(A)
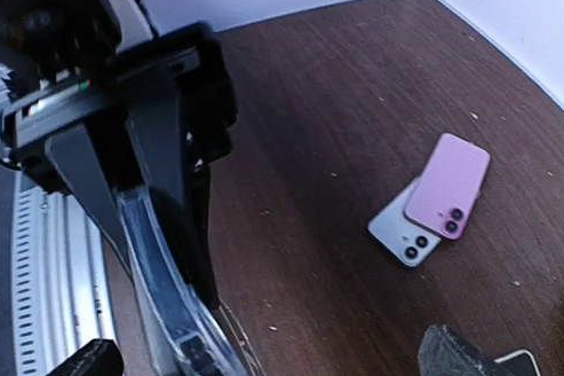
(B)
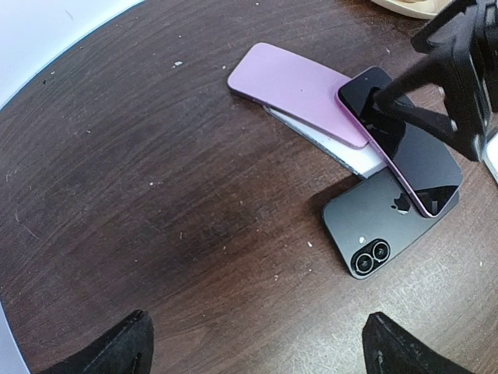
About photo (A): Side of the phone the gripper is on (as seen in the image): left
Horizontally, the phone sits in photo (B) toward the right.
